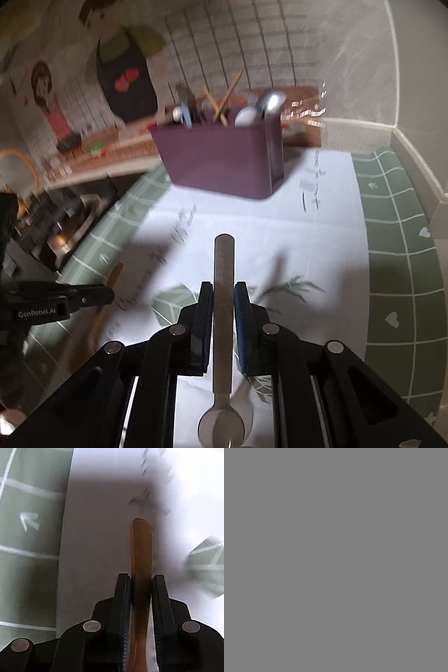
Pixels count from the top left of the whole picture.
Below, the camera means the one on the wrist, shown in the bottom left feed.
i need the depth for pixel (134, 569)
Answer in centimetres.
12.9 centimetres.
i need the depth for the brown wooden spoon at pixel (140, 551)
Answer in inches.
5.2 inches.
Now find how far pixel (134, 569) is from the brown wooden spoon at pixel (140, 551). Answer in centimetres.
1.1 centimetres.
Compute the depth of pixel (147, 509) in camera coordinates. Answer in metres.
0.176 metres.
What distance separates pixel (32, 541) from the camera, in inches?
5.9 inches.
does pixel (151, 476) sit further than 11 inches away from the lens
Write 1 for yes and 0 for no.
0
